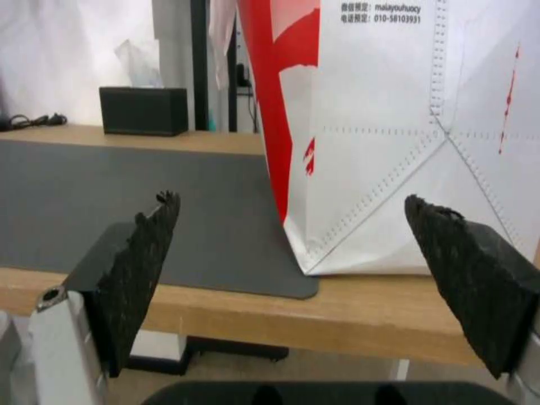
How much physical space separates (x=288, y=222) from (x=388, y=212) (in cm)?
8.9

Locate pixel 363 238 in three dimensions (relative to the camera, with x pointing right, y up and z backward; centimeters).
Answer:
(7.8, -2.5, -23.5)

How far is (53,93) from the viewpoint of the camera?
88.2 cm

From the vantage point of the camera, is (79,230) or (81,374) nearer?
(81,374)

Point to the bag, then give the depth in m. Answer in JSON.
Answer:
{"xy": [394, 129], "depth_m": 0.214}

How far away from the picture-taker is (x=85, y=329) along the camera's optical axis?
6.9 cm

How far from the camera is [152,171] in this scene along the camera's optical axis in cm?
48.7

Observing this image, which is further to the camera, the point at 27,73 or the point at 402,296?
the point at 27,73

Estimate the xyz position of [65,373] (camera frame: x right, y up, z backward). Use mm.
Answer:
(-43, -27, -56)

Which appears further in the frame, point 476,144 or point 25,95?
point 25,95

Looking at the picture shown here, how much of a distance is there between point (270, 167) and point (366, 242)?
0.354ft

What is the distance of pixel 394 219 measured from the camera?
0.755ft

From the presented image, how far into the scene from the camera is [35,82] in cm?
88.0

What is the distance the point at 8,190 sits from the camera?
0.39 meters

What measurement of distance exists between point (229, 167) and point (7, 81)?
2.955 ft

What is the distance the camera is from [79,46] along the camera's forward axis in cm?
84.0

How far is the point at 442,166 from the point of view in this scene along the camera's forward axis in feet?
0.71

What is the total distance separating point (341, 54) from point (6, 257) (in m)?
0.34
